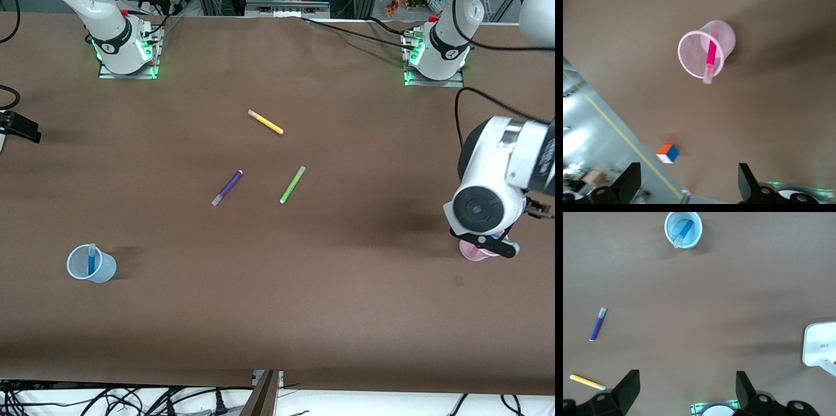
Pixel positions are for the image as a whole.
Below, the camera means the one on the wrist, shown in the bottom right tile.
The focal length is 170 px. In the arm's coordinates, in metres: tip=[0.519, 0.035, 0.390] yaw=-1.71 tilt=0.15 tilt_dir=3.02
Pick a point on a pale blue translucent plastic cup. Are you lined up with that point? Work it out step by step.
Pale blue translucent plastic cup: at (675, 227)
Spot straight below the gripper: (695, 300)
Error right in the image ≈ -0.056 m
Error up in the image ≈ 0.219 m
Image right, in the arm's axes = (cos(yaw), sin(yaw)) = (cos(-1.71), sin(-1.71)) = (-0.139, -0.990)
Image up, in the arm's axes = (-sin(yaw), cos(yaw)) = (0.990, -0.139)
Move = error right · image right + error up · image up = -0.056 · (-0.139, -0.990) + 0.219 · (0.990, -0.139) = (0.225, 0.025) m
Target = tip + move = (0.519, 0.035) + (0.225, 0.025) = (0.744, 0.060) m
Length of the move = √(0.225² + 0.025²) = 0.226 m
Lined up (within 0.02 m)? 0.226 ≥ 0.02, so no
